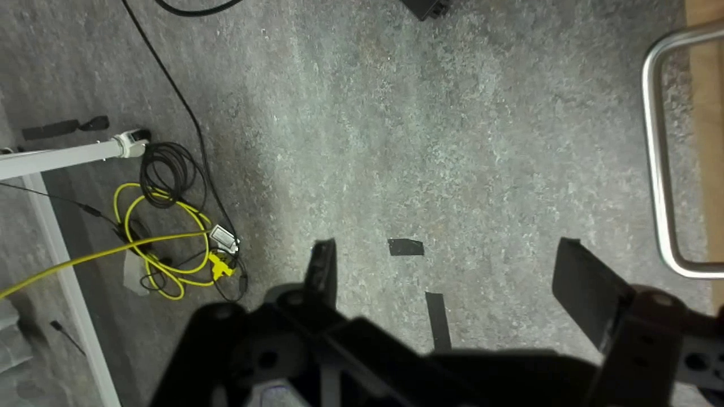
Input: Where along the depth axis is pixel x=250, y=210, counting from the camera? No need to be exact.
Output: Around 1356 mm.
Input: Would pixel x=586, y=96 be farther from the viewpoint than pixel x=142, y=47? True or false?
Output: False.
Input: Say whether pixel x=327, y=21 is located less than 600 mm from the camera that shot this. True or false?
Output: False.
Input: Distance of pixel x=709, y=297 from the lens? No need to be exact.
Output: Around 847 mm.
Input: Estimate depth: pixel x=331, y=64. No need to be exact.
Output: Around 1078 mm.
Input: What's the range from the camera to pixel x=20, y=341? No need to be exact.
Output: Around 2230 mm.
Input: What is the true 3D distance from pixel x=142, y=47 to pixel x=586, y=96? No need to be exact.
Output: Around 1310 mm.
